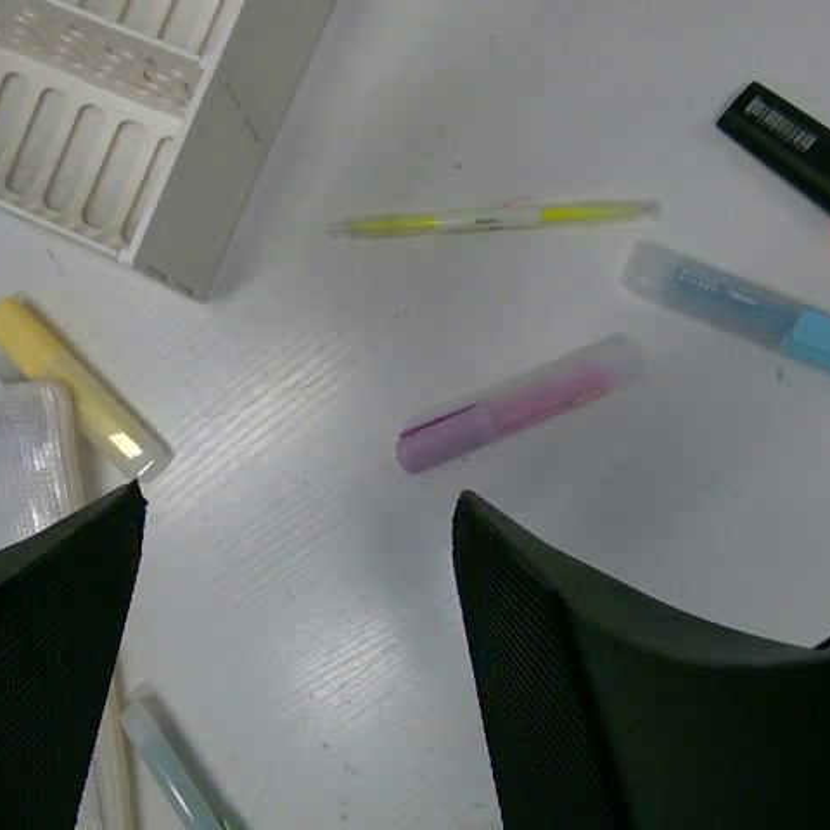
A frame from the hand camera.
how far r the fingers from the yellow highlighter near (21,336)
Answer in a sentence.
I'd put it at 24.5 cm.

For alignment with the purple highlighter near (606,367), is a rightward move of the end effector required? Answer yes or no.
yes

Find: distance between gripper tips and the yellow-green pen. Tell me briefly.
Around 23.2 cm to the yellow-green pen.

